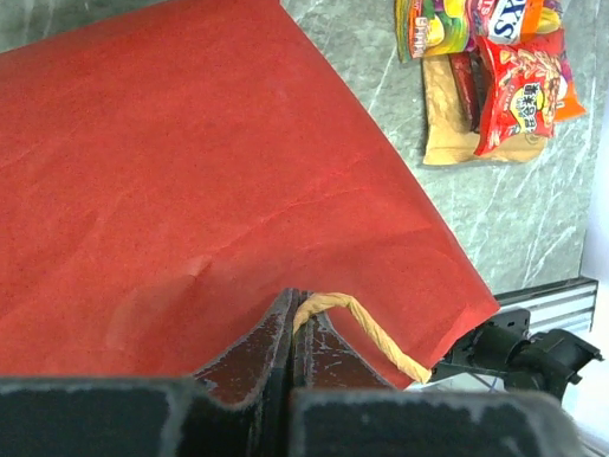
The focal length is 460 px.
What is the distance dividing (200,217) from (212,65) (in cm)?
8.7

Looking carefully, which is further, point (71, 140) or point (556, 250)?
point (556, 250)

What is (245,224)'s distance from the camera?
0.630 feet

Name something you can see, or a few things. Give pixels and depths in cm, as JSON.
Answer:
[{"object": "paper bag", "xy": [157, 169], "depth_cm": 20.1}]

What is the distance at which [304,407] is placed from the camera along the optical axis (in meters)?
0.034

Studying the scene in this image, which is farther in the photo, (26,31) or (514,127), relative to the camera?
(514,127)

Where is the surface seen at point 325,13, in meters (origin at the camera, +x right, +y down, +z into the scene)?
(0.020, -0.201, 0.439)

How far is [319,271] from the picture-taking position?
0.186 m

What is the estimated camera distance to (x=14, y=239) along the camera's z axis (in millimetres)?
180

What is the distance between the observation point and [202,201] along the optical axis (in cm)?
19.6

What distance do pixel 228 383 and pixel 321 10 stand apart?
42.6cm

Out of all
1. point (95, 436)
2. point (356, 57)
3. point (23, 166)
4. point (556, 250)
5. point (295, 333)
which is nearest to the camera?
point (95, 436)

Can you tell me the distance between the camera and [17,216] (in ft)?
0.605

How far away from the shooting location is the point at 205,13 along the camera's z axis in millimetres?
252

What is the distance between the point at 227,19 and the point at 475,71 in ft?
1.087

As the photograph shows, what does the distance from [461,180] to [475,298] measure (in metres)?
0.396

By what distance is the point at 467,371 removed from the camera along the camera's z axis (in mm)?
599

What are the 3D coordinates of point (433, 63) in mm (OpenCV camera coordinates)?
(138, -176, 495)
